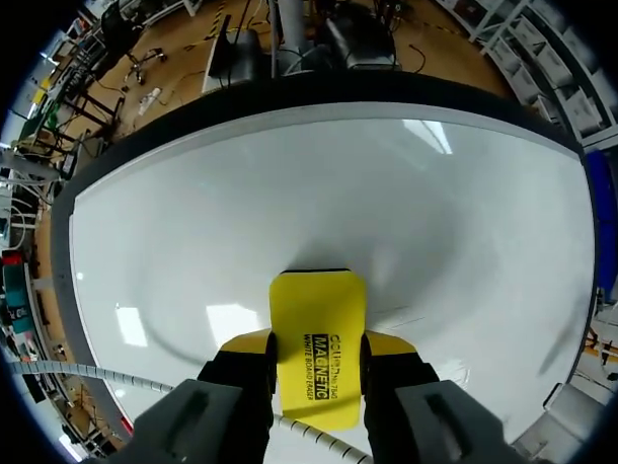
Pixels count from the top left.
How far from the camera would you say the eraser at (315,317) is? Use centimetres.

I'd say 9.3 centimetres.

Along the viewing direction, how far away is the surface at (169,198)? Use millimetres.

Its depth is about 141 millimetres.

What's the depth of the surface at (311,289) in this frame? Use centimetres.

Depth: 9.6 centimetres.

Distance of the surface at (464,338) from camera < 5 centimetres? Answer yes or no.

No

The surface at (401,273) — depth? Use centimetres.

Approximately 13.0 centimetres.

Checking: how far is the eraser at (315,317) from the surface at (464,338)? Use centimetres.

Roughly 13.6 centimetres in a straight line.

